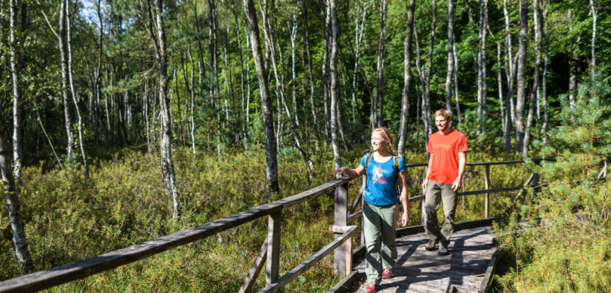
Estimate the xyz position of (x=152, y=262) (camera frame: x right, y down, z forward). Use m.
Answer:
(-1.76, 1.32, 4.05)

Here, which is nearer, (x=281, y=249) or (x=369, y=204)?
(x=369, y=204)

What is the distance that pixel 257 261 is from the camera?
121 inches

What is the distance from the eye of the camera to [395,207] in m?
4.38

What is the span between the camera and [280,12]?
2019cm

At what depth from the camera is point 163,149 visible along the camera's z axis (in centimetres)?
839

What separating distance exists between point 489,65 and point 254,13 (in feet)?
79.3

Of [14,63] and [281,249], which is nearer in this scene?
[281,249]

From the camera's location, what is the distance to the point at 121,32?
28022 millimetres

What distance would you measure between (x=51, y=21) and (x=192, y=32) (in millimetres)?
9533

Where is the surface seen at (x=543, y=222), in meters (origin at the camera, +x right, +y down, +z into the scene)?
(3.70, 1.20, 6.39)

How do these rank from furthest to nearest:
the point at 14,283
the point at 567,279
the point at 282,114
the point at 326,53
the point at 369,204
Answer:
the point at 282,114 → the point at 326,53 → the point at 369,204 → the point at 567,279 → the point at 14,283

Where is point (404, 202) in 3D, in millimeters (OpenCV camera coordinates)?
(1095, 642, 4406)

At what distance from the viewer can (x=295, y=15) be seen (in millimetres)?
20607

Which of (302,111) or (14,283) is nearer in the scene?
(14,283)

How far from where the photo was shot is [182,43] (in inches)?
682

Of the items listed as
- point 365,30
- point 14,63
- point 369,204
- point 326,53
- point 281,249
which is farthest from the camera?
point 365,30

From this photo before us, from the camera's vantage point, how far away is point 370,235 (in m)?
4.40

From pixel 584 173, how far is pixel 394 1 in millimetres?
18739

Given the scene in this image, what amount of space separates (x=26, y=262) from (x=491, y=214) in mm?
9105

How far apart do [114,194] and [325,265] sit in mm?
6199

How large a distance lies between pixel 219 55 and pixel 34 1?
15498mm

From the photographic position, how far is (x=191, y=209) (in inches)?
300
